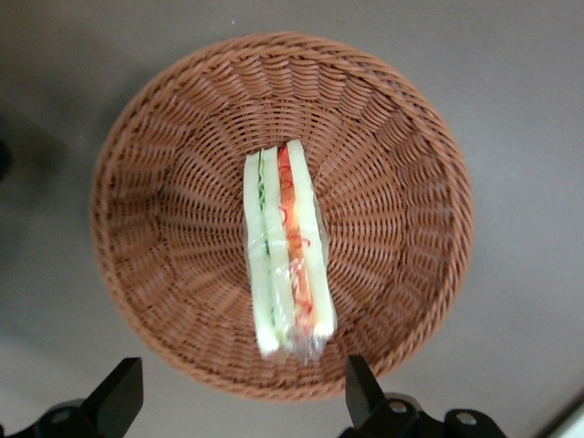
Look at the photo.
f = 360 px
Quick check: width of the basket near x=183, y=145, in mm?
287 millimetres
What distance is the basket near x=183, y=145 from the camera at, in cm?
29.5 centimetres
